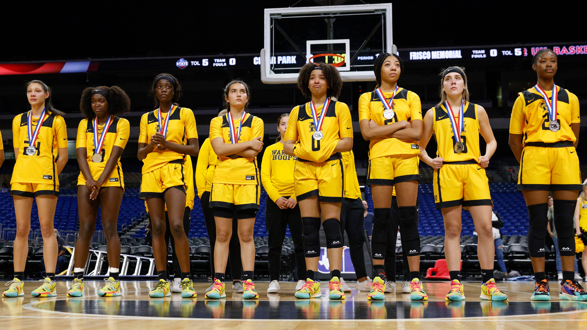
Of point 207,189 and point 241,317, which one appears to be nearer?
point 241,317

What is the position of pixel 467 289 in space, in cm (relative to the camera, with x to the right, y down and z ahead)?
(184, 132, 495)

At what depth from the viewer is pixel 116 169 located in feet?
14.5

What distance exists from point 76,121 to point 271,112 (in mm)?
8836

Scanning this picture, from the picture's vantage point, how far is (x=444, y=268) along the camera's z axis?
7848 mm

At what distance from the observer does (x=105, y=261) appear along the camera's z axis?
383 inches

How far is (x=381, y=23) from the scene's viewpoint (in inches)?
309

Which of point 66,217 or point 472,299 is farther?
point 66,217

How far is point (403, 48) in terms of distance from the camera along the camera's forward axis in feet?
61.8

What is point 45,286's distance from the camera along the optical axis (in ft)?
13.5

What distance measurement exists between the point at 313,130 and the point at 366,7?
459 centimetres

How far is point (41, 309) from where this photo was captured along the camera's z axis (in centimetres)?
319

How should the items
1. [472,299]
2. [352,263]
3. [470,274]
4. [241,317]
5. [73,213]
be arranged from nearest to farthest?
[241,317] → [472,299] → [352,263] → [470,274] → [73,213]

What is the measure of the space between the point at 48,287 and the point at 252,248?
184cm

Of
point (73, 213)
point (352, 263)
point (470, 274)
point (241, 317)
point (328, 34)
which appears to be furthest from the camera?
point (73, 213)

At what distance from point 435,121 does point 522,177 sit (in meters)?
0.86

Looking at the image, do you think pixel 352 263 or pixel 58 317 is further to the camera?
pixel 352 263

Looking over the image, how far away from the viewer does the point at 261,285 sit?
607cm

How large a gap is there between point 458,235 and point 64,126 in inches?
151

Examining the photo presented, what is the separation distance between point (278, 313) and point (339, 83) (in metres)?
2.10

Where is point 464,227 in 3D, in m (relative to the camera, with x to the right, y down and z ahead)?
(5.30, 1.94, 14.52)

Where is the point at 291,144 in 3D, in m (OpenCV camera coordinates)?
(-0.02, -0.18, 3.93)

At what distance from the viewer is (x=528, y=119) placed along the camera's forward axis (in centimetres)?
394
